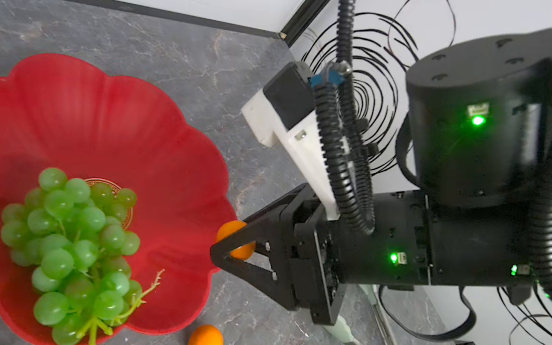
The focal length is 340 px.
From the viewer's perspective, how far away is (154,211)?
13.80 inches

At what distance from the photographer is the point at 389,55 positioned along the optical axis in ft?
2.267

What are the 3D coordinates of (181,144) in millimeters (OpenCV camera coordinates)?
(-107, -28, 377)

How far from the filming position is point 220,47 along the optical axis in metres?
0.582

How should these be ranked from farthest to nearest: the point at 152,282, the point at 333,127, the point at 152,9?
the point at 152,9, the point at 152,282, the point at 333,127

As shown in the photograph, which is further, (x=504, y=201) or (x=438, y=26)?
(x=438, y=26)

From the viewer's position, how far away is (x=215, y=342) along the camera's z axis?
29.8 centimetres

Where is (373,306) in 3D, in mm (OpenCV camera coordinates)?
(148, 194, 506)

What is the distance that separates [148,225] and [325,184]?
8.36 inches

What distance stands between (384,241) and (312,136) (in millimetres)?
73

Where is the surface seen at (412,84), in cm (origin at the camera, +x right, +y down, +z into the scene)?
(6.3, -3.7, 16.1)

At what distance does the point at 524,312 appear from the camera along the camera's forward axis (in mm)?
606

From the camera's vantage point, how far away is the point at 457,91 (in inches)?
5.73

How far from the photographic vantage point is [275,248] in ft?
0.710

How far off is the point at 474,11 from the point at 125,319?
26.43 inches

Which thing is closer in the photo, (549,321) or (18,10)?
(18,10)

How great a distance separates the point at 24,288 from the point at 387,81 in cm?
66.9

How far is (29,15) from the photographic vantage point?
372 millimetres

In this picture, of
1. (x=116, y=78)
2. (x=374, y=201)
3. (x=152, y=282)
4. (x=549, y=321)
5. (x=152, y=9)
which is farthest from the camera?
(x=549, y=321)

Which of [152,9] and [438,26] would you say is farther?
[438,26]

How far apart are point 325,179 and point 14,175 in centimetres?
26.0

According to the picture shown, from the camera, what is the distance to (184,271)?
0.313 metres

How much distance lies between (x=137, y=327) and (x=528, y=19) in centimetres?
67.3
